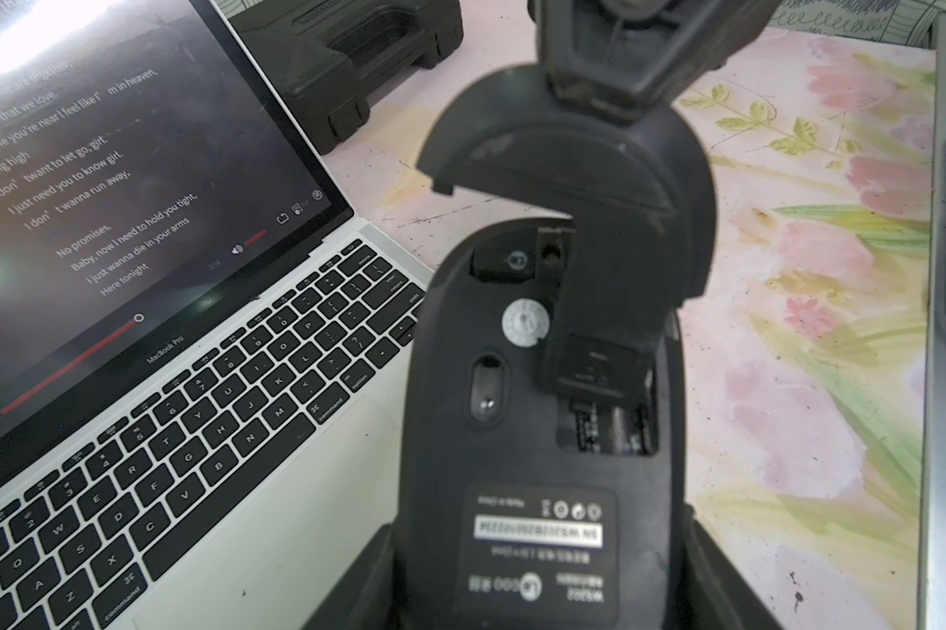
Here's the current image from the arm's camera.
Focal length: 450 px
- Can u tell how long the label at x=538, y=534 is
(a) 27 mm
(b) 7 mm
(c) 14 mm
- a
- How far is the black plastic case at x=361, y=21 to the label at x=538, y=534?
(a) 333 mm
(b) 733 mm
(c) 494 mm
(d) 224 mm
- c
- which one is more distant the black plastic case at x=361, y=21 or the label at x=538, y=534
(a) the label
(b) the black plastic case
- b
